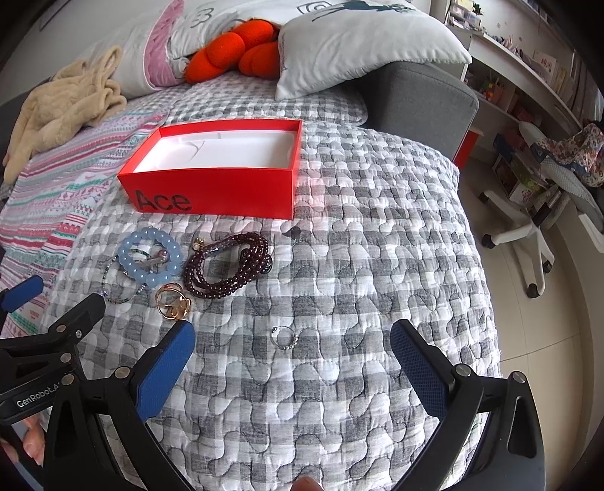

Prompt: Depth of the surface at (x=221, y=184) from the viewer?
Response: 183 millimeters.

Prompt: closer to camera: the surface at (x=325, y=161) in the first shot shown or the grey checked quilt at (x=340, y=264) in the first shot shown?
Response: The grey checked quilt at (x=340, y=264) in the first shot shown.

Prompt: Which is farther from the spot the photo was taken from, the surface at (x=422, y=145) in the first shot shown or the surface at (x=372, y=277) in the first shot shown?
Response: The surface at (x=422, y=145) in the first shot shown.

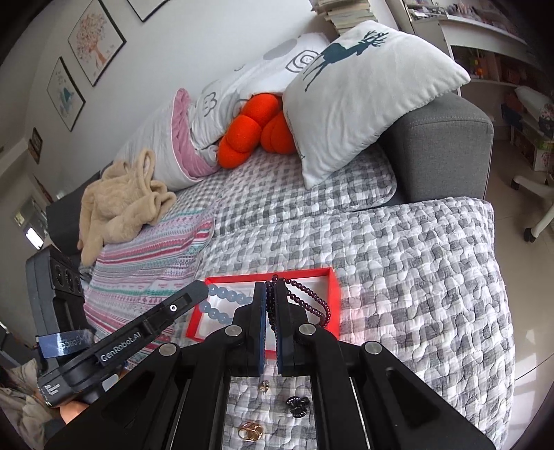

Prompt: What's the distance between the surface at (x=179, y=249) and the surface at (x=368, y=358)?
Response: 627 millimeters.

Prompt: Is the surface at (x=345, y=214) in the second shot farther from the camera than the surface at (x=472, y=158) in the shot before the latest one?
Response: No.

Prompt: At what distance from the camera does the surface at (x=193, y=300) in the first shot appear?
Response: 170 millimeters.

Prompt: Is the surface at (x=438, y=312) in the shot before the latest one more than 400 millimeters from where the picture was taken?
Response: No.

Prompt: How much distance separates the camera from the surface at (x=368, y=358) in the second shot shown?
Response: 60 millimeters.

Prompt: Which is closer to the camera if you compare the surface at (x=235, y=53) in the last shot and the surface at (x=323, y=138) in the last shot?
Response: The surface at (x=323, y=138) in the last shot.

